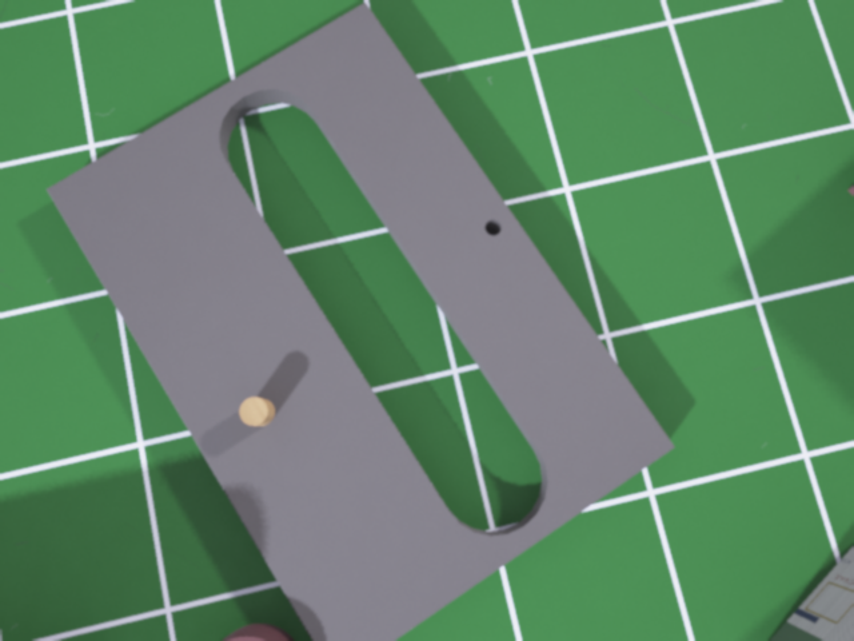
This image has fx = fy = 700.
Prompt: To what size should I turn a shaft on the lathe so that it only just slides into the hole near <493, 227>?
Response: about 6mm

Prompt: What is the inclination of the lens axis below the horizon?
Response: about 81 degrees

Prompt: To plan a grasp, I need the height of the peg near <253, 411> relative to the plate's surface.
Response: about 12mm

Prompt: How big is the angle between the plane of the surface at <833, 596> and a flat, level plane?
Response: about 90 degrees

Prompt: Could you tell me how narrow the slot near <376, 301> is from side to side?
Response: about 38mm

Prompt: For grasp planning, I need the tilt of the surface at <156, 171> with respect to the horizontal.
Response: about 0 degrees

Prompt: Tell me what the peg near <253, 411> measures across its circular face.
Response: about 10mm

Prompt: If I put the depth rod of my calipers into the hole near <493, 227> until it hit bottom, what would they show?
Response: about 10mm

